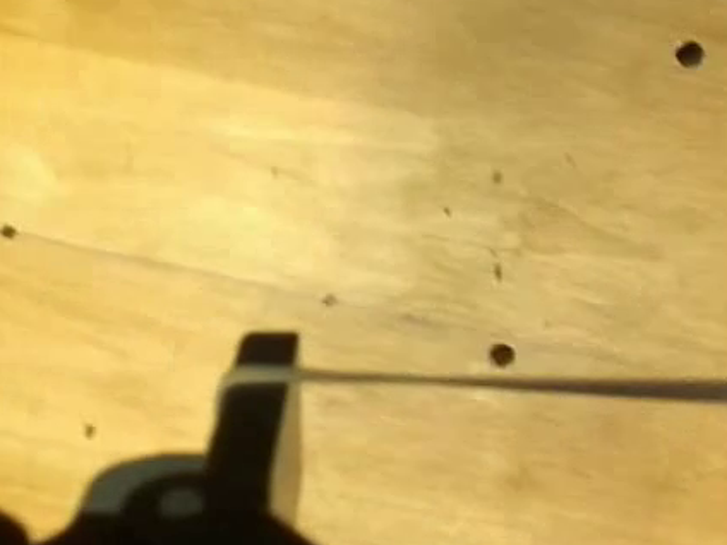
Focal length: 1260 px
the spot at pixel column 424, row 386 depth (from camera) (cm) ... 48.9
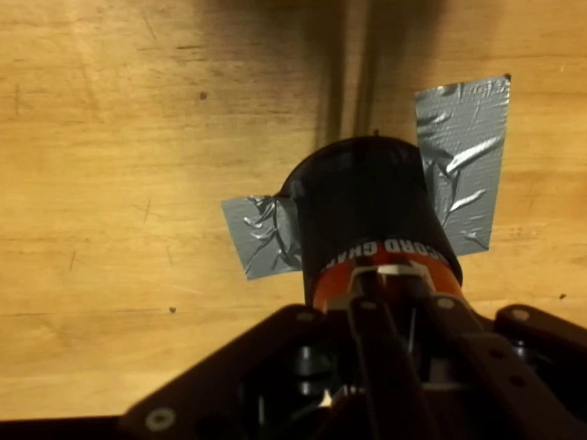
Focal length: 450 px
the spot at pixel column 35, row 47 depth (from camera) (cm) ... 21.0
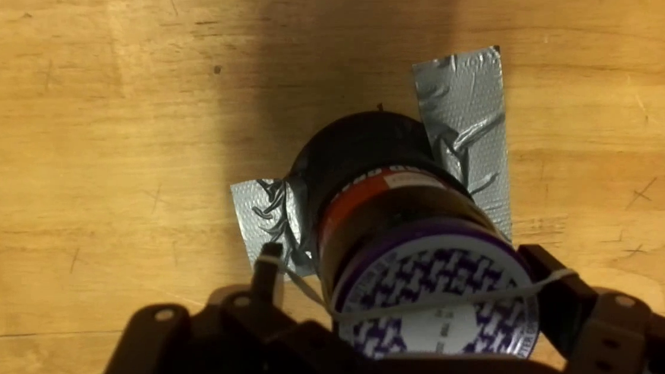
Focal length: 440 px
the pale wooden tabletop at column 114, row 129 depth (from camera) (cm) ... 24.5
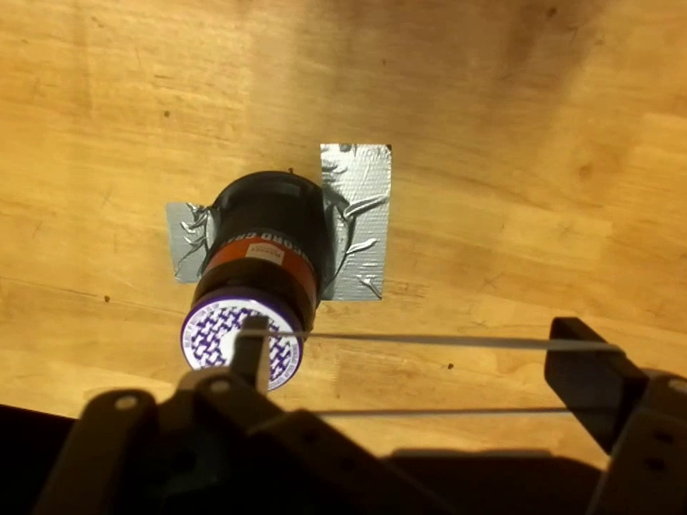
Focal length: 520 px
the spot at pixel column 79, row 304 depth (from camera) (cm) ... 43.2
